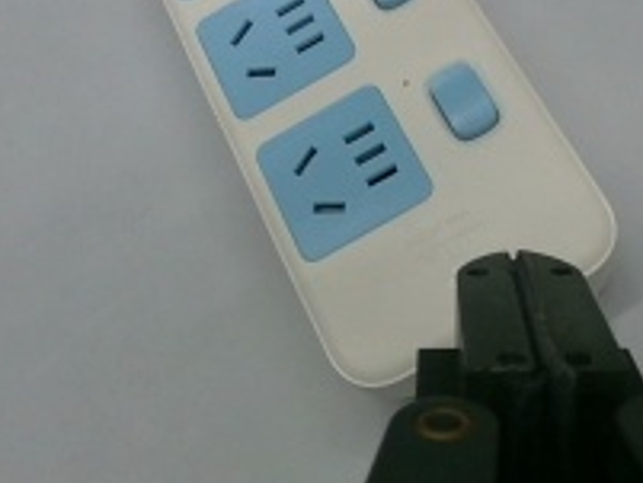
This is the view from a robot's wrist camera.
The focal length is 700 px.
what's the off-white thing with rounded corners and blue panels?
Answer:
a power strip
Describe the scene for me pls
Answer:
An off-white power strip with light blue socket panels and blue switches lies at an angle on a plain grey surface. Dark gripper jaws reach in from the bottom right, over the near end of the strip. Nothing is plugged into the sockets in view.
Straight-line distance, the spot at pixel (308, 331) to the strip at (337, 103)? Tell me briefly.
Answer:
About 60 millimetres.
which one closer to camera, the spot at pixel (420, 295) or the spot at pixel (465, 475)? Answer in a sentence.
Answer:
The spot at pixel (465, 475) is the nearer one.
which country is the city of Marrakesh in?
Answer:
Marrakesh is in Morocco.
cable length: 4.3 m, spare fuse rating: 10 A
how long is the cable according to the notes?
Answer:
The cable is 4.3 m long.
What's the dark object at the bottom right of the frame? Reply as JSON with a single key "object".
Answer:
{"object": "robot gripper"}
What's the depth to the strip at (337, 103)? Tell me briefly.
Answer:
Depth: 172 millimetres.
